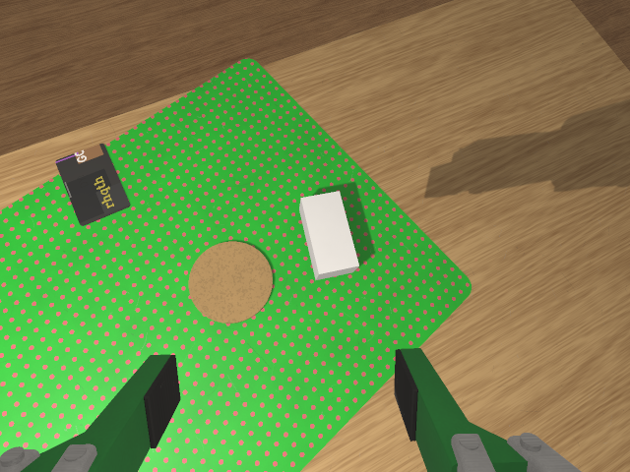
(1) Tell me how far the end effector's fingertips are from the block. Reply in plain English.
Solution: The block sits 25.3 cm from the gripper's fingertips.
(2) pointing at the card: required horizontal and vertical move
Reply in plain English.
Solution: Aligning the claw with the card in the gripper's frame takes 22.9 cm to the left and 4.2 cm up.
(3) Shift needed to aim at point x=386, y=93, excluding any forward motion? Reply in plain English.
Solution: Depth aside, aligning with point x=386, y=93 needs a move of 10.9 cm to the right and 14.8 cm up.
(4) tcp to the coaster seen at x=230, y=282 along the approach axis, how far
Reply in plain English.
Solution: The approach-axis offset between the TCP and the coaster is 24.8 cm.
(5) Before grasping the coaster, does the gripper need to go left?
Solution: Yes.
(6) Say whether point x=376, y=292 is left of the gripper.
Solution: No.
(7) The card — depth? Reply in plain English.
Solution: By my estimate, the card is 41.4 cm from the camera.
